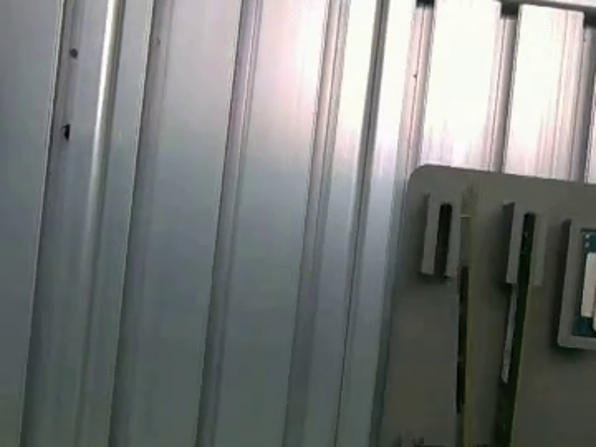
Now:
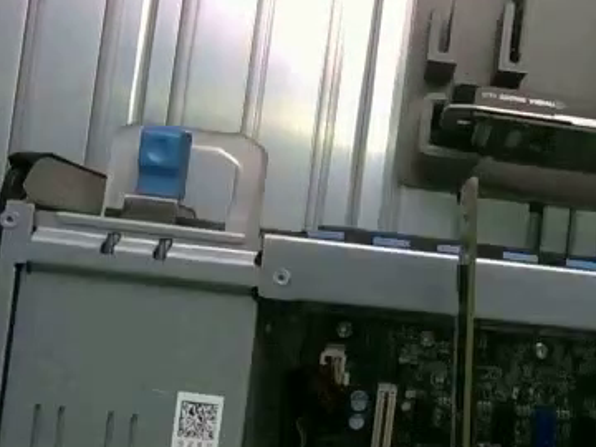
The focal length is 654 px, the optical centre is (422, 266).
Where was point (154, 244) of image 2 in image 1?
out of view
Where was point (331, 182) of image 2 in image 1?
out of view
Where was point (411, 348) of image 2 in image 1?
out of view
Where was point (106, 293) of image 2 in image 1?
out of view
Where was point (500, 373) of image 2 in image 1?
out of view
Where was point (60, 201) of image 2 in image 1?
out of view
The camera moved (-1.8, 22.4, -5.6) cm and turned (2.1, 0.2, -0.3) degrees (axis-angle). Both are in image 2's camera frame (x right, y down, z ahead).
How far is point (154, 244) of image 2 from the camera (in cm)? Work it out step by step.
Match in image 1: out of view, so can't triangulate
Estimated depth ~ 18.4 cm
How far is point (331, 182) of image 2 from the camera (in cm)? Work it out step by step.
Match in image 1: out of view, so can't triangulate
Estimated depth ~ 34.6 cm
